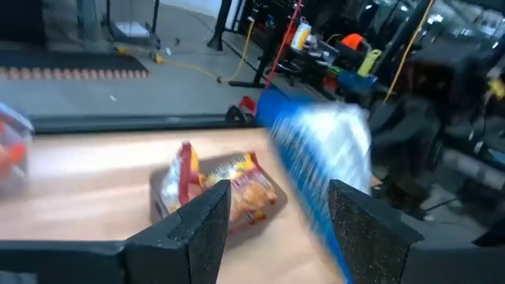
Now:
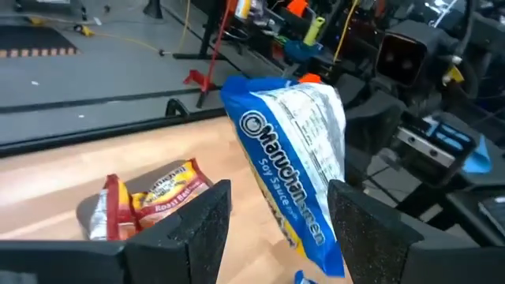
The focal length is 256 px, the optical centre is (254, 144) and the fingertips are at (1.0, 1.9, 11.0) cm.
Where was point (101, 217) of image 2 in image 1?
[174, 178]
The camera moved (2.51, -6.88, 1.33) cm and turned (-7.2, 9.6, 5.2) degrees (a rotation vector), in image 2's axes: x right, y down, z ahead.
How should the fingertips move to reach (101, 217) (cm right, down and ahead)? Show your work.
In image 1: (174, 178)
Lens distortion: small
Corrected for the turn = (174, 178) rotated by (7.2, -9.6, -5.2) degrees = (127, 156)
Shift in y = 156 - 217 = -61 px
Pixels from centre = 156 - 144 = 12 px
Depth = (focal length * move down - pixels from centre * move ahead) / shift = (256 * (-6.88) - 12 * 1.33) / (-61) = (-1761.28 - 15.96) / (-61) = -1777.24 / (-61) = 29.1 cm
Right of the camera ≈ -17.6 cm
Down from the camera ≈ 8.4 cm
From the fingertips = (right, down, depth) - fingertips = (-17.6, 8.4, 29.1) - (1.0, 1.9, 11.0) = (-18.6, 6.5, 18.1) cm
Between the fingers? no
